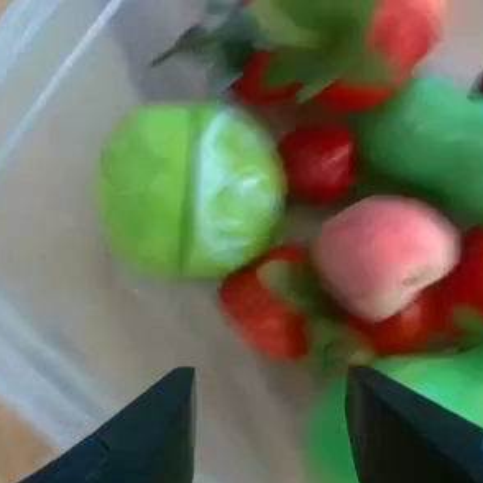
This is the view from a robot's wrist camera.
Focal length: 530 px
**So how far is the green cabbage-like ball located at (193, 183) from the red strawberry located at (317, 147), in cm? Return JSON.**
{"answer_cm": 3.8}

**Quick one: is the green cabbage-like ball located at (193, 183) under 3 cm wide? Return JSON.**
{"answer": false}

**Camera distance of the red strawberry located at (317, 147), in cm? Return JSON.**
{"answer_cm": 14.4}

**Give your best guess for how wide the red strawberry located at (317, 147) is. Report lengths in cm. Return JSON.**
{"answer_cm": 2.0}

